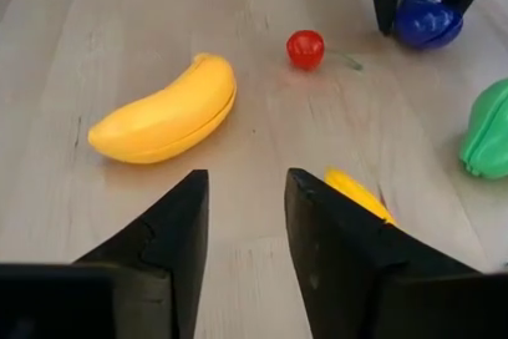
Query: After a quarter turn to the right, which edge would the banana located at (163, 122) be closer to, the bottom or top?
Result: Top.
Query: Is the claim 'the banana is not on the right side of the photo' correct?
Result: Yes.
